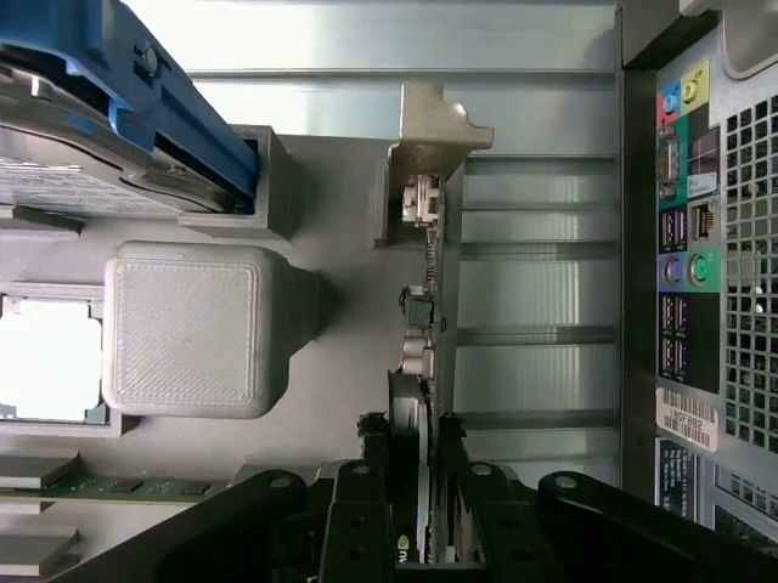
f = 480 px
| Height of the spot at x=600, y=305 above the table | 0.0in |
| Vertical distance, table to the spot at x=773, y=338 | 3.0in |
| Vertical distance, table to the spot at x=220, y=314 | 5.5in |
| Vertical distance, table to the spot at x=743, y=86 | 2.5in |
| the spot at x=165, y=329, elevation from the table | 5.5in |
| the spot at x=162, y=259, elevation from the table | 5.5in |
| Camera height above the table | 8.6in |
